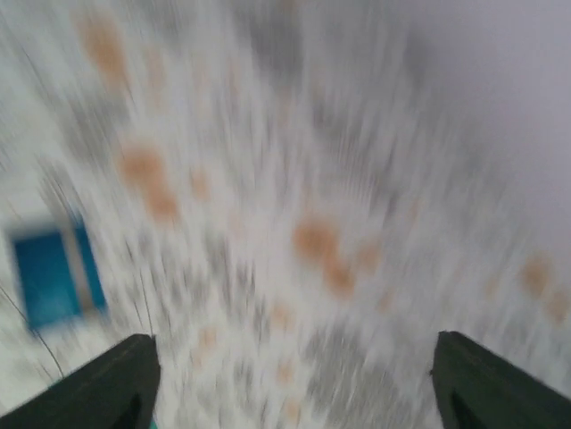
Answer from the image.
The blue card at pixel column 62, row 294 lies roughly 10.7 inches from the fingertips.
